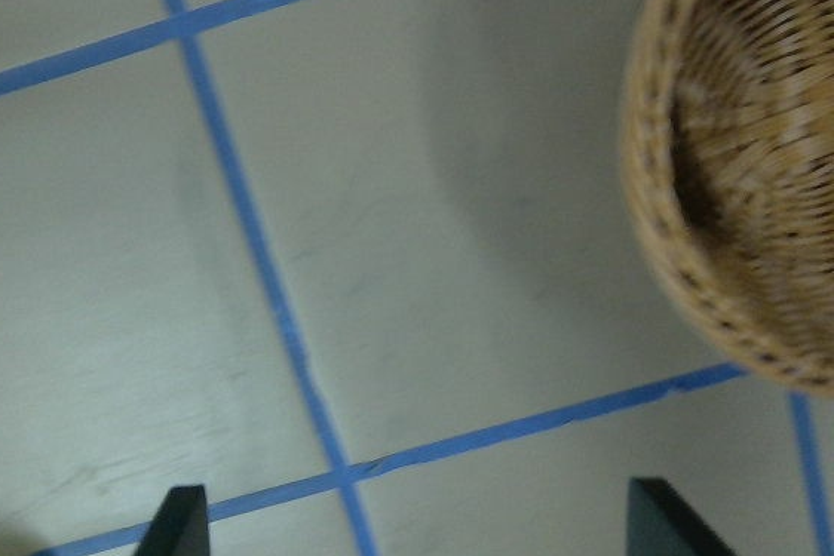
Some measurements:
Report the basket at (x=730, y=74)'s offset above or below the gripper's aim line in the end effector's frame. Answer: 11.8cm up
Robot, how far forward along the gripper's pointing direction is the basket from your fingertips? Answer: about 15.9cm
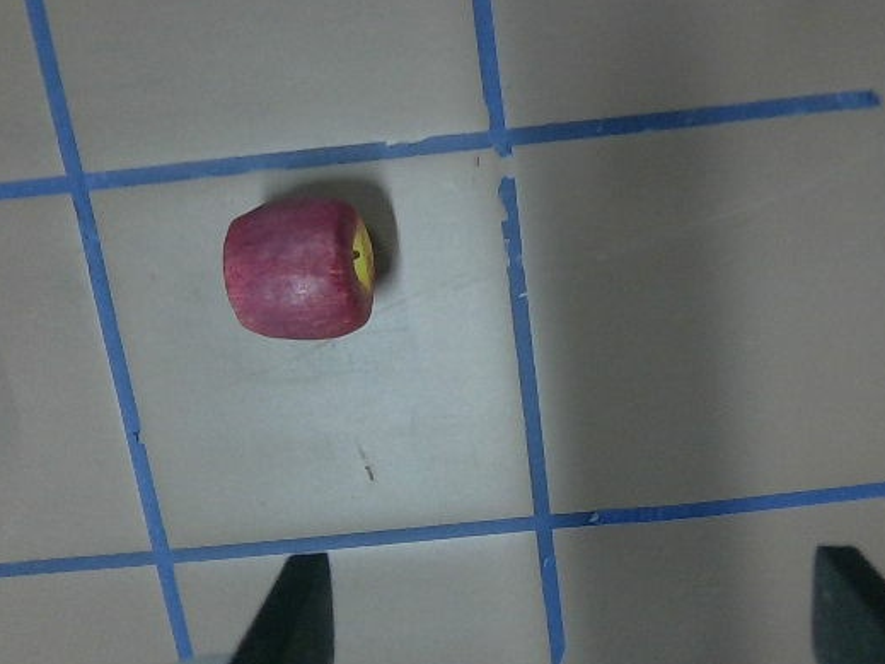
Report the red apple's offset above or below the gripper's aim line in the end effector's frame. Answer: 4.6cm up
Robot, how far forward along the gripper's pointing direction is the red apple from your fingertips? Answer: about 23.1cm
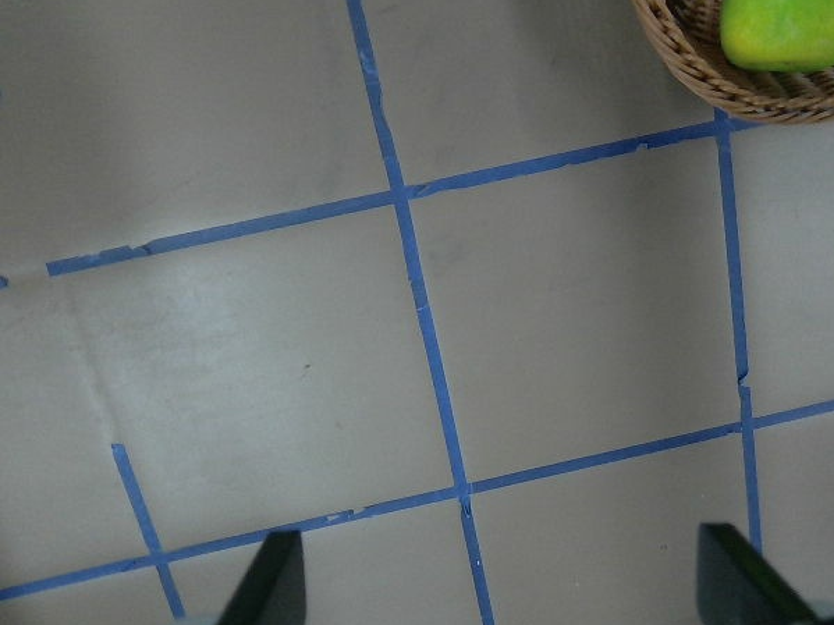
Report the green apple's offset above or below the gripper's aim line in the end effector's frame. Answer: 19.5cm up
Robot, how far forward along the gripper's pointing direction is the green apple from your fingertips? Answer: about 22.6cm
